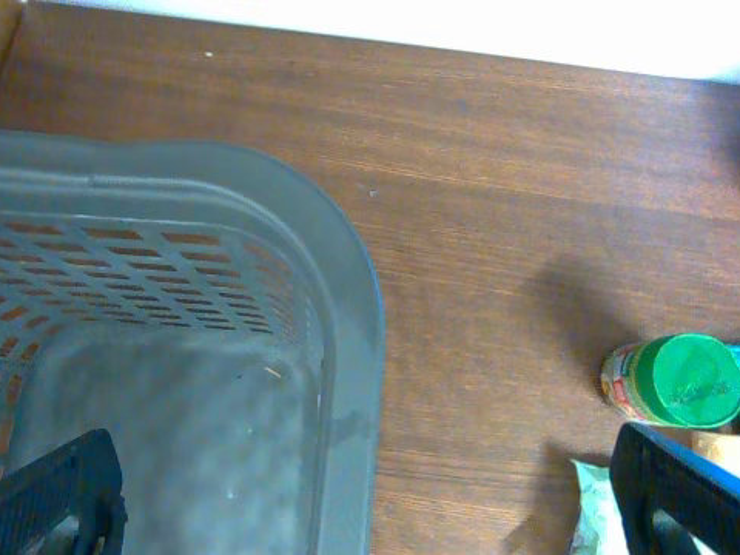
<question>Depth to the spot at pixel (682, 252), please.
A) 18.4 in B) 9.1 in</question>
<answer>A</answer>
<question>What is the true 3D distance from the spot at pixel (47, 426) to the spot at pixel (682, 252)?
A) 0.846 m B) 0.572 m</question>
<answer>B</answer>
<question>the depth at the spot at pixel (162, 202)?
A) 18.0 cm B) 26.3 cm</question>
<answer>A</answer>
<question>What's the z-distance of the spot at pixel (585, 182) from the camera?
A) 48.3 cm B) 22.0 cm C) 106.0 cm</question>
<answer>A</answer>
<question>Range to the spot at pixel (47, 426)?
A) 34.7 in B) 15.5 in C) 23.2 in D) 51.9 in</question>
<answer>B</answer>
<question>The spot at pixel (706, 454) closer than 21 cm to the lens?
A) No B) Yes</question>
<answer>A</answer>
